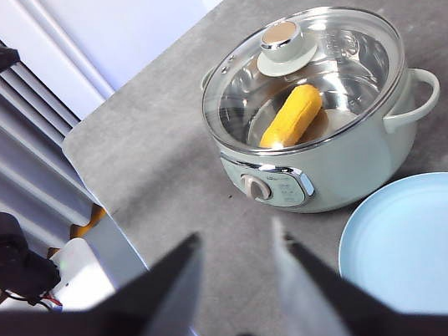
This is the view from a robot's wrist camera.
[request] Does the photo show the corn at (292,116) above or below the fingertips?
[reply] Above.
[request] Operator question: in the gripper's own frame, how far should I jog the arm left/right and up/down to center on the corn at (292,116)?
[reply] 65 mm to the right; 41 mm down.
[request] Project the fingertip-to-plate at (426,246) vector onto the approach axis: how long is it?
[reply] ~217 mm.
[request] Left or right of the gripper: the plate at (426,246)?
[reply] Right.
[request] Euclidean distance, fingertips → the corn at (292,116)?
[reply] ~356 mm.
